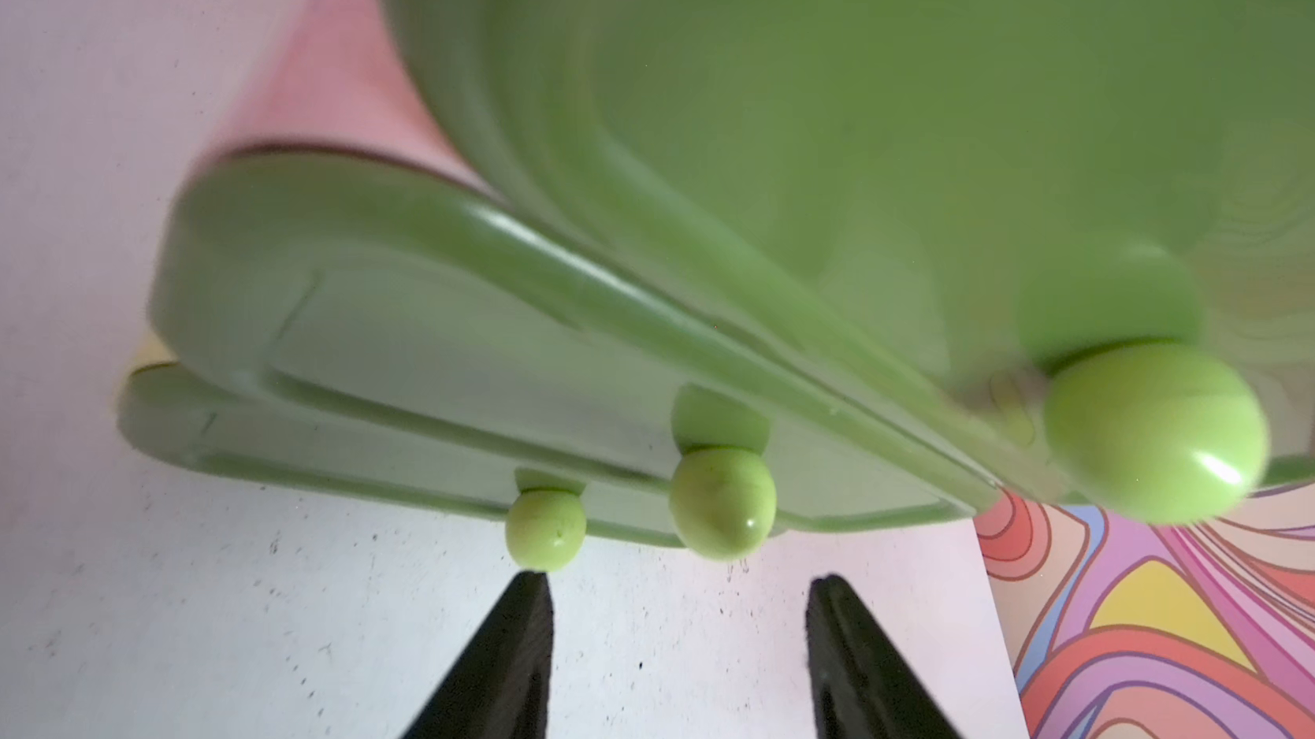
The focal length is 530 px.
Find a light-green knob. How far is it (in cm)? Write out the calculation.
Position in the image: (1157, 426)
Endpoints: (1140, 345), (1176, 523)
Apparent size = √((1176 - 1140)² + (523 - 345)²) = 182 px
Physical size ≈ 2.1 cm
Distance = focal length · physical size / apparent size = 530 · 2.1 / 182 = 6.1 cm
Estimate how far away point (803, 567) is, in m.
0.322
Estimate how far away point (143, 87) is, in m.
0.157
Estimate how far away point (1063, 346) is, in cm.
7.0
